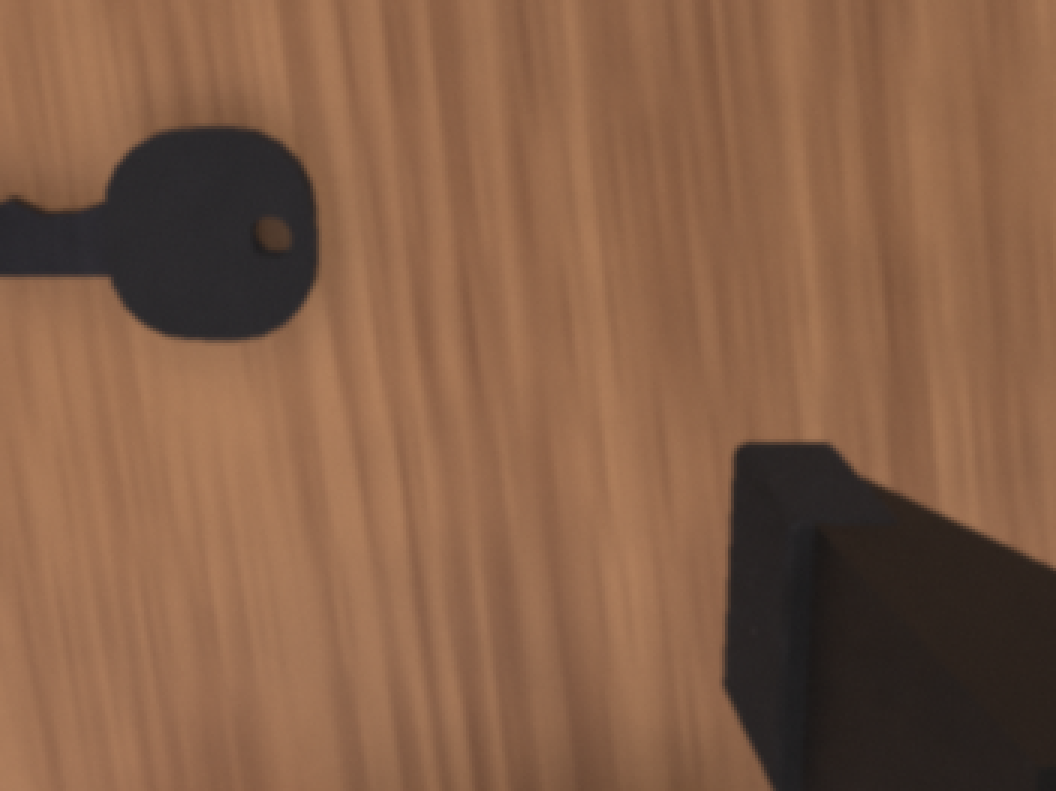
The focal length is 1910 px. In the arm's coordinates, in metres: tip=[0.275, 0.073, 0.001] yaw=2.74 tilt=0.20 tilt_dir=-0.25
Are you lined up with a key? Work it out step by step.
Key: pixel (136, 236)
Where the gripper would land: (197, 394)
Offset right in the picture ≈ -0.006 m
Offset up in the picture ≈ 0.016 m
Picture right, in the arm's axes = (cos(yaw), sin(yaw)) = (cos(2.74), sin(2.74)) = (-0.920, 0.391)
Picture up, in the arm's axes = (-sin(yaw), cos(yaw)) = (-0.391, -0.920)
Move = offset right × picture right + offset up × picture up = -0.006 × (-0.920, 0.391) + 0.016 × (-0.391, -0.920) = (-0.001, -0.017) m
Target = tip + move = (0.275, 0.073) + (-0.001, -0.017) = (0.274, 0.056) m
Length of the move = √((-0.001)² + (-0.017)²) = 0.017 m
Lined up (within 0.02 m)? 0.017 < 0.02, so yes
